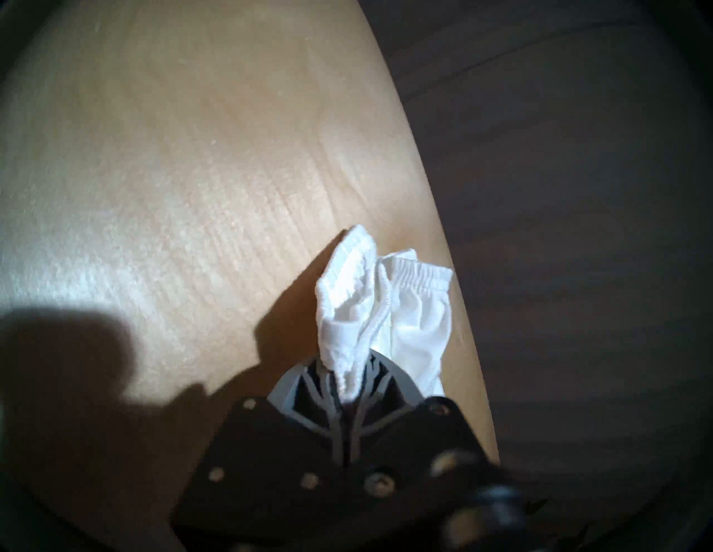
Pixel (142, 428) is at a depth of 7 centimeters.
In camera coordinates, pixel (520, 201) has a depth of 69 centimeters.
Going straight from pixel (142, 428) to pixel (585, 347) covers 99 centimeters.
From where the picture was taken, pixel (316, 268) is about 14 centimeters away.
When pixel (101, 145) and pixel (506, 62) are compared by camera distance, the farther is pixel (506, 62).
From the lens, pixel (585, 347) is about 69 centimeters away.
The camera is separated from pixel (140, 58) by 8 centimeters.
